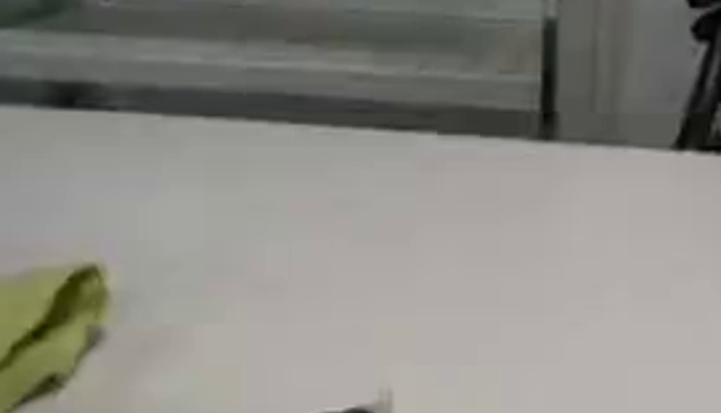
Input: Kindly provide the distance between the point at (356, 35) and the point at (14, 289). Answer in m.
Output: About 0.990 m, straight-line.
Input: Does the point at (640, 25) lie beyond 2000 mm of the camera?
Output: no
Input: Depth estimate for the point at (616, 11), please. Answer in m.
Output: The camera is 1.471 m from the point at (616, 11).
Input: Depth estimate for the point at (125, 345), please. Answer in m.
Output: Close to 0.405 m.
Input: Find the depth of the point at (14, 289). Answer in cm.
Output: Maybe 43.7 cm.
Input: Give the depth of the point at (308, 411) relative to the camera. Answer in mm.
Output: Its depth is about 345 mm.
